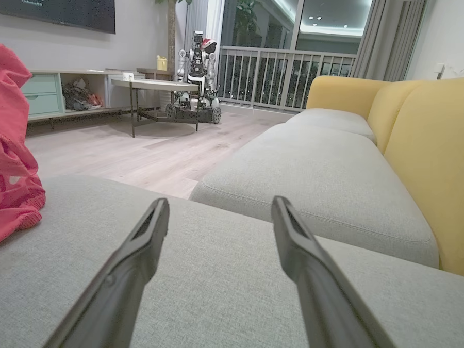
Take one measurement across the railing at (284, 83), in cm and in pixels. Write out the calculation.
Physical size ≈ 83.7 cm
Opposite edges: (283, 109), (287, 50)
Apparent size = sqrt((287 - 283)^2 + (109 - 50)^2) = 59 px
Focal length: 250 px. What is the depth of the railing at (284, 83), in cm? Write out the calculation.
Depth = focal length * physical size / apparent size = 250 * 83.7 / 59 = 354.7 cm
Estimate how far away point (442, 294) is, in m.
0.295
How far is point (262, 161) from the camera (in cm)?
74.4
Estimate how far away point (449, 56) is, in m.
1.653
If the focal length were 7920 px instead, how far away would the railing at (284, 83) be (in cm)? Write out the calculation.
Depth = focal length * physical size / apparent size = 7920 * 83.7 / 59 = 11235.7 cm
